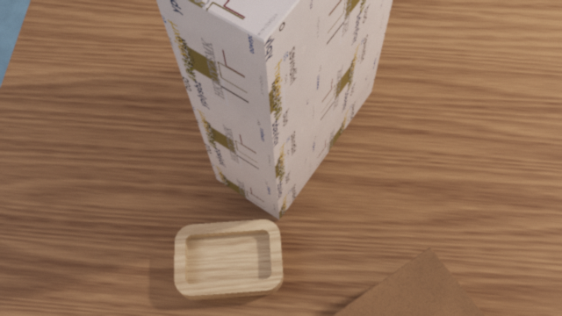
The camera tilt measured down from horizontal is 65°.
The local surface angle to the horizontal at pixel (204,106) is 90°.
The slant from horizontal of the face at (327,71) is 90°.
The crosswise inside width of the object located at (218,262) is 4 centimeters.
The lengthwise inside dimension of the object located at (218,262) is 6 centimeters.
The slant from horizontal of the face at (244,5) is 0°.
